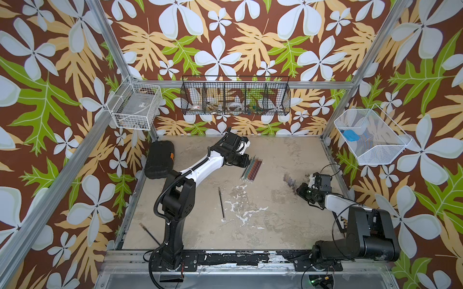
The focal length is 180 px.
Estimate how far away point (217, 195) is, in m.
0.955
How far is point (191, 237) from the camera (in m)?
0.823
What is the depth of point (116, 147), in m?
0.847
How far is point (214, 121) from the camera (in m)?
1.187
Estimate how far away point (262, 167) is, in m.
1.071
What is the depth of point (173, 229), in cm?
57.8
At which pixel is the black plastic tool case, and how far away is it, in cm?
(160, 161), 101.9 cm
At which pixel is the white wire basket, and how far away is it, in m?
(131, 112), 0.830 m
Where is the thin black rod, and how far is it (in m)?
(145, 229), 0.841 m
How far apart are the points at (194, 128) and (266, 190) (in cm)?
63.7
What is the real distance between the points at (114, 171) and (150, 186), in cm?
20.2
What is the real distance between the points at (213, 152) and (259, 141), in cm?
61.0
